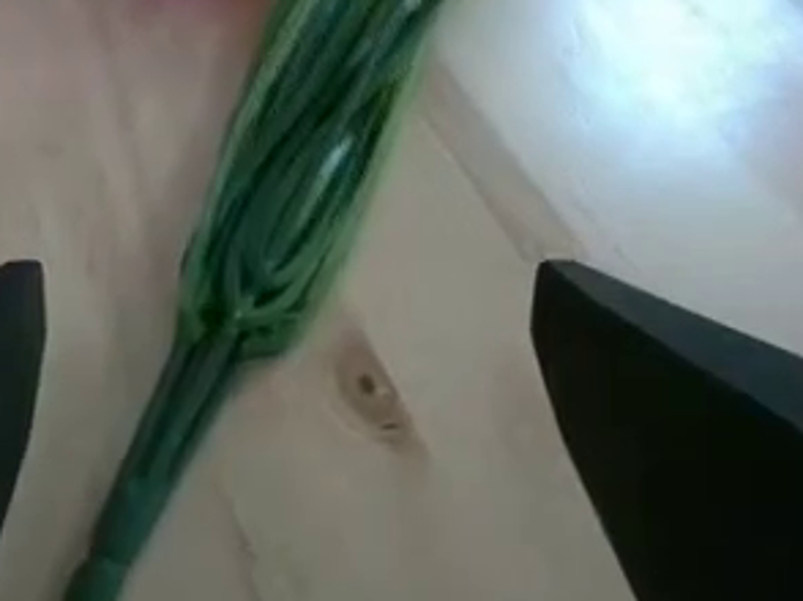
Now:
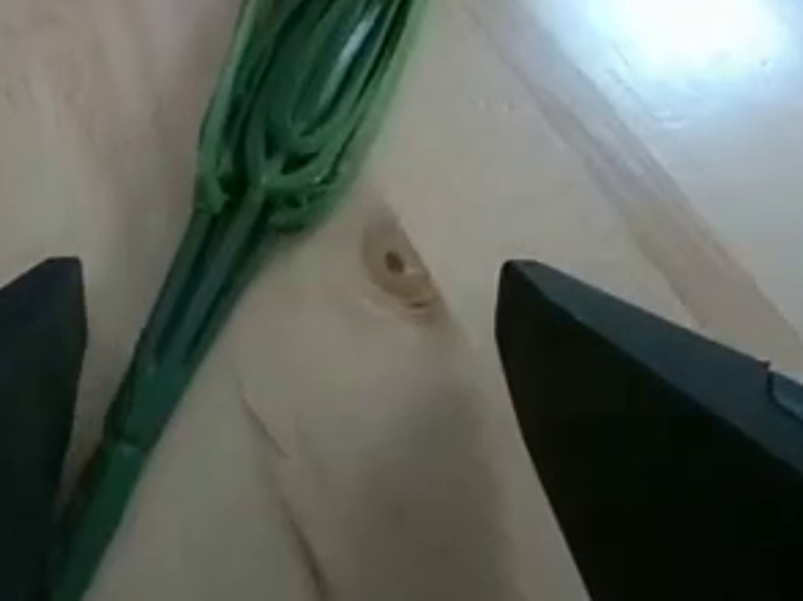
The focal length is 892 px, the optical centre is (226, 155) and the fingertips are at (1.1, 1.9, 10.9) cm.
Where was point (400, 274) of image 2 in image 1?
[371, 396]
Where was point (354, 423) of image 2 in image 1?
[327, 540]
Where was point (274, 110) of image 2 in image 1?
[249, 246]
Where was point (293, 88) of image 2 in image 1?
[268, 224]
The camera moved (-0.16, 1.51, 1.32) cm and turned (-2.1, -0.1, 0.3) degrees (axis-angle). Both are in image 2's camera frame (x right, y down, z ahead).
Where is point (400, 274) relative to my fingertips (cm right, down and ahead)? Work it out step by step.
In image 1: (371, 396)
Lens distortion: small
Without the rotation = (371, 396) rotated by (2.1, 0.1, -0.3) degrees = (372, 361)
Shift in y = 361 - 274 = 87 px
Pixels from centre = 361 - 155 = 206 px
Depth = (focal length * move down - pixels from centre * move ahead) / shift = (892 * 1.51 - 206 * 1.32) / 87 = (1346.92 - 271.92) / 87 = 1075 / 87 = 12.4 cm
Right of the camera = (x - centre x) * depth / focal length = (400 - 226) * 12.4 / 892 = 2.4 cm
Down from the camera = (y - centre y) * depth / focal length = (274 - 155) * 12.4 / 892 = 1.7 cm
Offset = (right, down, depth) - fingertips = (2.4, 1.7, 12.4) - (1.1, 1.9, 10.9) = (1.3, -0.2, 1.5) cm
Would closing now pinch that exact spot? maybe
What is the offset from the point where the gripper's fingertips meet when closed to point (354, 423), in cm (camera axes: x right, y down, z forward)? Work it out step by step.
In image 1: (327, 540)
Lens distortion: small
Without the rotation = (327, 540) rotated by (2.1, 0.1, -0.3) degrees = (329, 501)
Shift in y = 501 - 423 = 78 px
Pixels from centre = 501 - 155 = 346 px
Depth = (focal length * move down - pixels from centre * move ahead) / shift = (892 * 1.51 - 346 * 1.32) / 78 = (1346.92 - 456.72) / 78 = 890.2 / 78 = 11.4 cm
Right of the camera = (x - centre x) * depth / focal length = (354 - 226) * 11.4 / 892 = 1.6 cm
Down from the camera = (y - centre y) * depth / focal length = (423 - 155) * 11.4 / 892 = 3.4 cm
Offset = (right, down, depth) - fingertips = (1.6, 3.4, 11.4) - (1.1, 1.9, 10.9) = (0.5, 1.5, 0.5) cm
Would closing now pinch that exact spot? maybe
